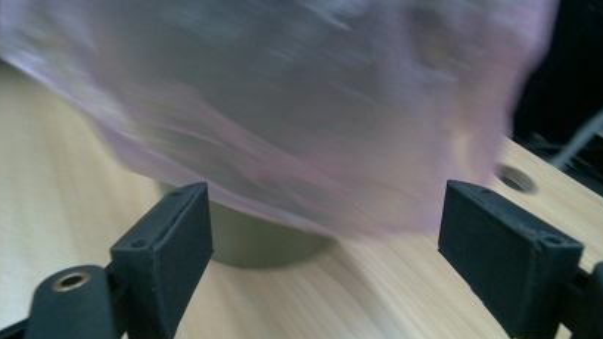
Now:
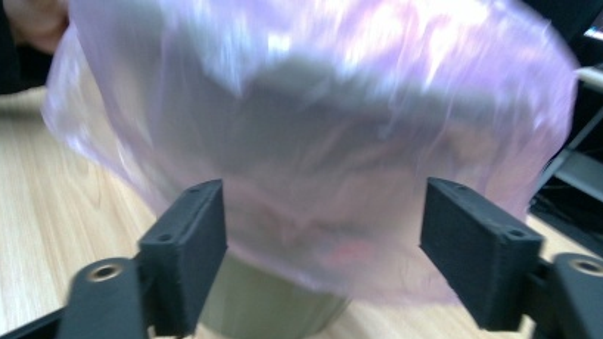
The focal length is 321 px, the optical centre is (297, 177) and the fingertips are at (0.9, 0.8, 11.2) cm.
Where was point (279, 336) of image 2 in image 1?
[266, 261]
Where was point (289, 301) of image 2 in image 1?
[275, 233]
